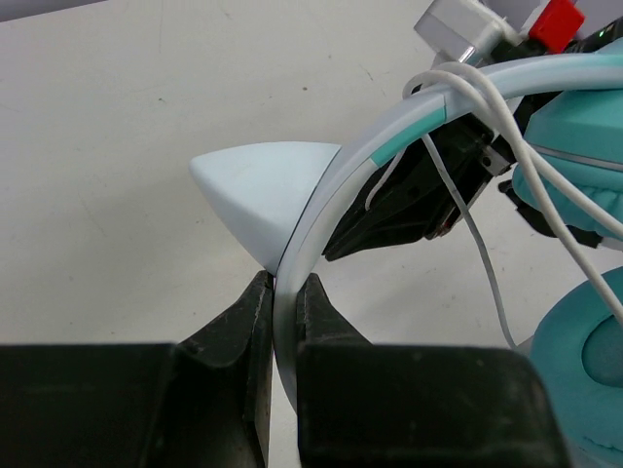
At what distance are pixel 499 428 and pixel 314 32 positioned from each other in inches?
26.03

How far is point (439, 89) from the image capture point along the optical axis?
0.327 ft

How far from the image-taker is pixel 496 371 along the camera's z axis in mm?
34

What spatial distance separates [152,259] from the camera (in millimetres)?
474

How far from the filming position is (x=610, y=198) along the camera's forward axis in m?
0.100

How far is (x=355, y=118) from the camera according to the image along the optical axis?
58.2cm

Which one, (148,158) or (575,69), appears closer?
(575,69)

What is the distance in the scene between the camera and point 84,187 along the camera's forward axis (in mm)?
474

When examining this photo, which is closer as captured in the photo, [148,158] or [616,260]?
[148,158]

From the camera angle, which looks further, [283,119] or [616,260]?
[616,260]

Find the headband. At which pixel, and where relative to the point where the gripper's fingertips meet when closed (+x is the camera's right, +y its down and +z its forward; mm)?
(321, 205), offset (10, -26, -39)

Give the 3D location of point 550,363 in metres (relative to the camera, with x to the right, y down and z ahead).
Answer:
(0.099, 0.051, 0.152)

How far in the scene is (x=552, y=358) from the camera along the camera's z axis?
0.152 meters

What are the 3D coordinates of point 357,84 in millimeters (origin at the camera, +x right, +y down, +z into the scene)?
(84, -240, 596)

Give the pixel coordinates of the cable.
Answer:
(487, 107)

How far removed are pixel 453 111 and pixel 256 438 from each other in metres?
0.090

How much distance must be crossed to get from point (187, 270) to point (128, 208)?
4.29 inches

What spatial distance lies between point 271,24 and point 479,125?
0.472 m

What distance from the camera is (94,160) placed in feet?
1.586
